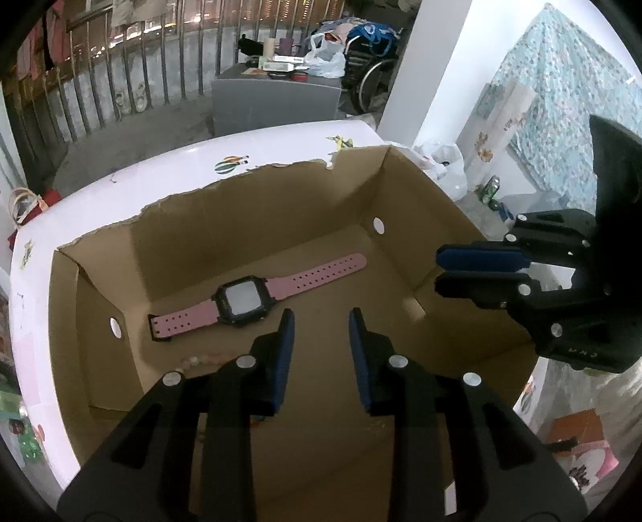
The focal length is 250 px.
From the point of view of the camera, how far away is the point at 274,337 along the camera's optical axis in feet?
0.31

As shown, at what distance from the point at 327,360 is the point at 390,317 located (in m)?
0.08

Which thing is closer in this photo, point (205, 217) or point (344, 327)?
point (205, 217)

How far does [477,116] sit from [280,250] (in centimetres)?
156.2

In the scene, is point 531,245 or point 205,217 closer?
point 531,245

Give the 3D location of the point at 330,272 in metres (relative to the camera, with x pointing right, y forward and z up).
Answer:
(0.009, 0.250, -0.016)

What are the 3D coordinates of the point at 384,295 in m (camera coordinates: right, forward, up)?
(0.065, 0.250, -0.041)

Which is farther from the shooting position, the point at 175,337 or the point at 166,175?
the point at 166,175

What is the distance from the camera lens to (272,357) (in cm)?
8.1

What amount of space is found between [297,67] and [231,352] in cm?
107.7

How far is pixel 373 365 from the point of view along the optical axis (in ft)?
0.26

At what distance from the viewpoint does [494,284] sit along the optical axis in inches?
4.02

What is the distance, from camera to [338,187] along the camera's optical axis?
222 mm

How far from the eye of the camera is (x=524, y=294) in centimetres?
8.9

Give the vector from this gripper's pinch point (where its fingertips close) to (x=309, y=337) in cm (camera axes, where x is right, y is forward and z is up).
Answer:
(-1.1, 8.2, -3.7)

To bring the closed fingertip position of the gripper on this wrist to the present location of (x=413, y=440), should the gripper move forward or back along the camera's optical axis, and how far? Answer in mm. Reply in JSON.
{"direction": "back", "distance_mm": 84}

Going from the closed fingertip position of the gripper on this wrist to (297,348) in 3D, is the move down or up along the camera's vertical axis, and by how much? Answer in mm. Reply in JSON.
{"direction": "down", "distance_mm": 46}

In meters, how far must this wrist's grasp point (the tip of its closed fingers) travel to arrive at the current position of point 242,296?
0.10

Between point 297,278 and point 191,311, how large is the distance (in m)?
0.11

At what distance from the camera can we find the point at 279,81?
782 millimetres

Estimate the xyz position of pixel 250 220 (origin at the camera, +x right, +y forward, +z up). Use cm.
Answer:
(-5.9, 19.5, 2.9)

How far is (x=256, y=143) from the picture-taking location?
1.196 ft

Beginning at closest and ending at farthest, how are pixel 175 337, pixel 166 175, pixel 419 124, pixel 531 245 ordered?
pixel 531 245 < pixel 175 337 < pixel 166 175 < pixel 419 124

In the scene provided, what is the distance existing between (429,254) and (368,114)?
151.3cm

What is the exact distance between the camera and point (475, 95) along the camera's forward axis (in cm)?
100.2

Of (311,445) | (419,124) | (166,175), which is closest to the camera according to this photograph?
(311,445)

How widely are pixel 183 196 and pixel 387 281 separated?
21.2 centimetres
